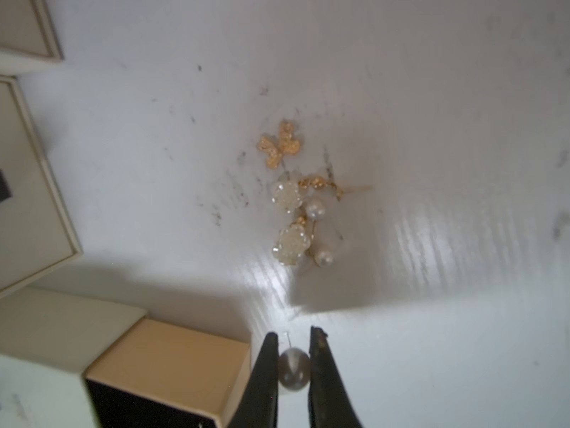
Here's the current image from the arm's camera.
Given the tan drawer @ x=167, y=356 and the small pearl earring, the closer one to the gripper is the small pearl earring.
